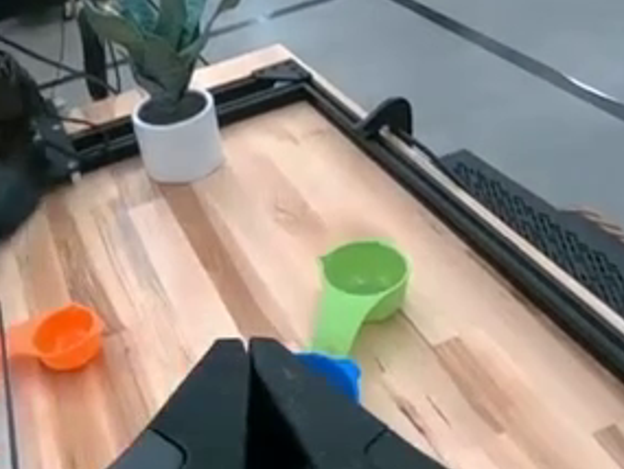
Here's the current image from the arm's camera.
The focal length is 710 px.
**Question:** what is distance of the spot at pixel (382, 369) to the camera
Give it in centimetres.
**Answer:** It's 58.7 centimetres away.

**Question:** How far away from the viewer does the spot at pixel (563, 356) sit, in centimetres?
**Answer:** It's roughly 59.0 centimetres from the lens.

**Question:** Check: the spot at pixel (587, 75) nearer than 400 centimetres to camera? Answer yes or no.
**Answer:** yes

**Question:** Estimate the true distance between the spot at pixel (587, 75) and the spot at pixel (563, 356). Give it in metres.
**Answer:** approx 2.652 metres

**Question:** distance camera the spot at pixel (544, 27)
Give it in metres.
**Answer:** The depth is 3.385 metres.

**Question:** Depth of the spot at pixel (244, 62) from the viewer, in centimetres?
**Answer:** Looks like 104.6 centimetres.

